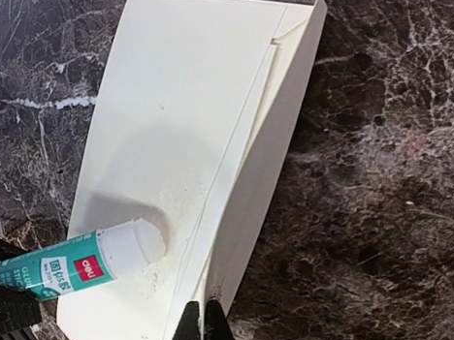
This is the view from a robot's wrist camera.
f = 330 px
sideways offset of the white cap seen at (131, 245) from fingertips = left 0.029 m
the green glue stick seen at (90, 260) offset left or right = left 0.045 m
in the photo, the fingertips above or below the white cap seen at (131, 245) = below
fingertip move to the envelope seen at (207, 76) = right 0.002 m; up 0.055 m; forward 0.068 m
